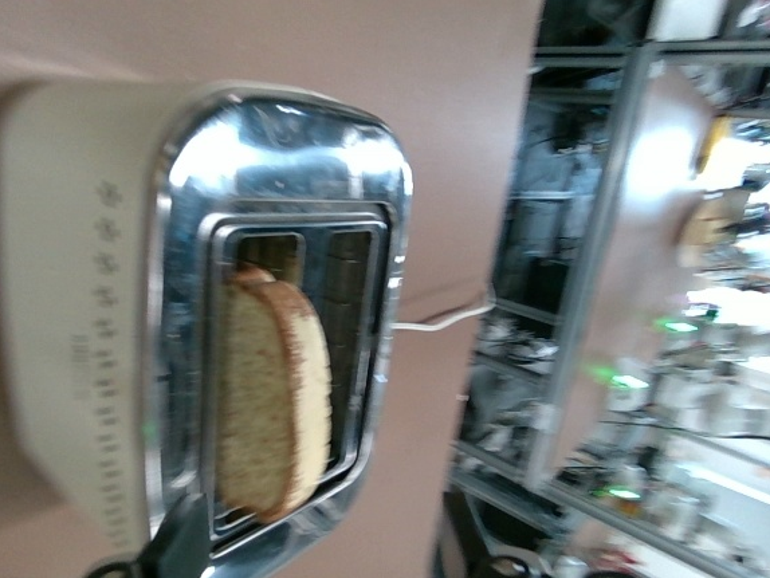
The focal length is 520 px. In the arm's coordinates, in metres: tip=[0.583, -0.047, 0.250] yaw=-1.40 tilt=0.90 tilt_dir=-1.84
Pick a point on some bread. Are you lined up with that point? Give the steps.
Bread: at (275, 394)
Where the gripper would land if it went straight down: (193, 420)
Error right in the image ≈ 0.019 m
Error up in the image ≈ 0.016 m
Image right, in the arm's axes = (cos(yaw), sin(yaw)) = (cos(-1.40), sin(-1.40)) = (0.170, -0.985)
Image up, in the arm's axes = (-sin(yaw), cos(yaw)) = (0.985, 0.170)
Move = error right × image right + error up × image up = 0.019 × (0.170, -0.985) + 0.016 × (0.985, 0.170) = (0.019, -0.016) m
Target = tip + move = (0.583, -0.047) + (0.019, -0.016) = (0.602, -0.063) m
Distance to move = √(0.019² + (-0.016)²) = 0.025 m
Lined up (within 0.02 m)? 0.025 ≥ 0.02, so no
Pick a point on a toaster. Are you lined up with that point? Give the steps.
Toaster: at (63, 307)
Where the gripper would land if it went straight down: (193, 420)
Error right in the image ≈ -0.011 m
Error up in the image ≈ 0.031 m
Image right, in the arm's axes = (cos(yaw), sin(yaw)) = (cos(-1.40), sin(-1.40)) = (0.170, -0.985)
Image up, in the arm's axes = (-sin(yaw), cos(yaw)) = (0.985, 0.170)
Move = error right × image right + error up × image up = -0.011 × (0.170, -0.985) + 0.031 × (0.985, 0.170) = (0.029, 0.016) m
Target = tip + move = (0.583, -0.047) + (0.029, 0.016) = (0.612, -0.031) m
Distance to move = √(0.029² + 0.016²) = 0.033 m
Lined up (within 0.02 m)? 0.033 ≥ 0.02, so no
